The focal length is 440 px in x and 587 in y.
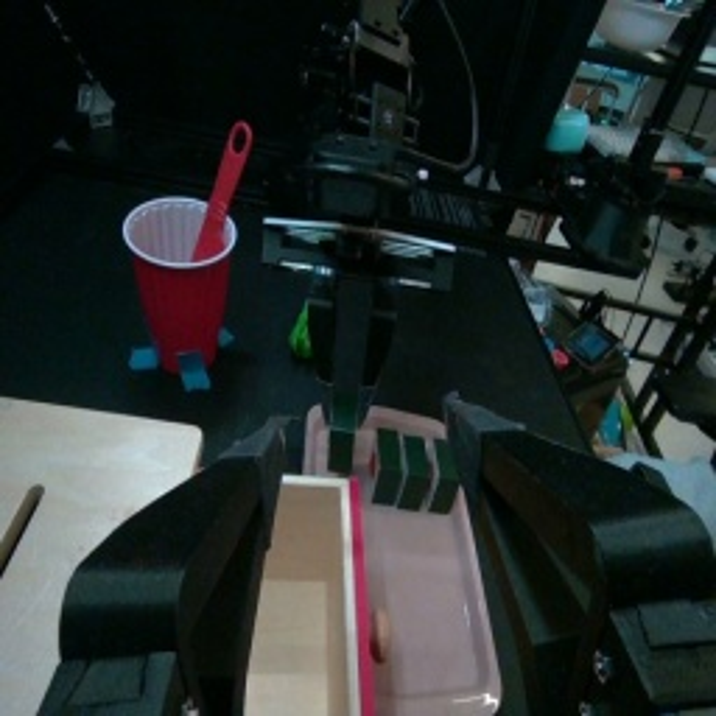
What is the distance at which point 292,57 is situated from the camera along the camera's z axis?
75.2 centimetres

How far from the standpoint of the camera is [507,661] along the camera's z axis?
14.28 inches

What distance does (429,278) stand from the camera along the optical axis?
0.864 ft

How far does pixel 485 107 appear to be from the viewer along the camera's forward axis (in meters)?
0.782
